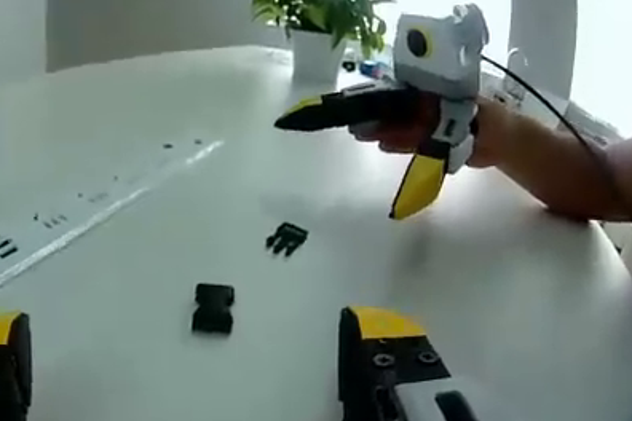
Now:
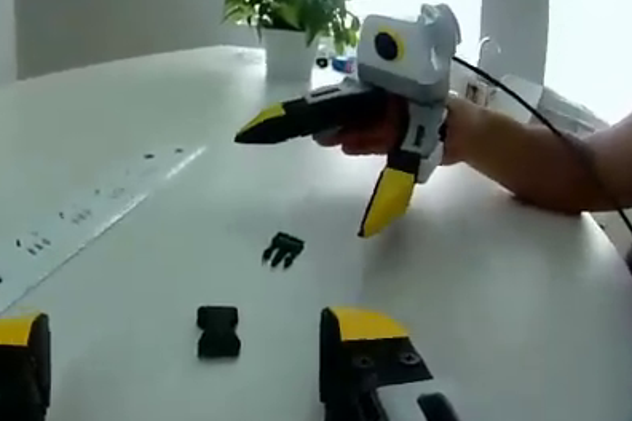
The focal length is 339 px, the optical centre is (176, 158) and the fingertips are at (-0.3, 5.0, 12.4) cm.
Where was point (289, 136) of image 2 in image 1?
[326, 126]
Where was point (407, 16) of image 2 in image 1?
[437, 15]
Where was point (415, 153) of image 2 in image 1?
[445, 143]
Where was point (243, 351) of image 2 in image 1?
[235, 328]
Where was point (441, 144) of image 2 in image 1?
[471, 137]
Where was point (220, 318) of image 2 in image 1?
[216, 295]
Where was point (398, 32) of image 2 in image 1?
[428, 30]
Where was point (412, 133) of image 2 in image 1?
[443, 125]
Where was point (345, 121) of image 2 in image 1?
[382, 116]
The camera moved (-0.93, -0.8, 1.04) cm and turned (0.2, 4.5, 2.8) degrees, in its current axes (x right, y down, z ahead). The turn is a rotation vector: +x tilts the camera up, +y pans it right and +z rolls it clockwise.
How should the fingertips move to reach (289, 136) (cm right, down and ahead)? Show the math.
Match in image 1: (326, 126)
Lens distortion: too large to triangulate
Depth ≈ 27.8 cm
Right of the camera ≈ 9.6 cm
Down from the camera ≈ -1.9 cm
From the fingertips = (right, down, depth) − fingertips = (9.6, -1.9, 27.8) − (-0.3, 5.0, 12.4) = (9.9, -6.9, 15.4) cm
Would the fingertips close on that exact spot? no
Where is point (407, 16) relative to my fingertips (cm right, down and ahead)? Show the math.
Match in image 1: (437, 15)
Lens distortion: too large to triangulate
Depth ≈ 20.0 cm
Right of the camera ≈ 17.9 cm
Down from the camera ≈ -11.0 cm
From the fingertips = (right, down, depth) − fingertips = (17.9, -11.0, 20.0) − (-0.3, 5.0, 12.4) = (18.2, -16.0, 7.6) cm
Would the fingertips close on that exact spot? no
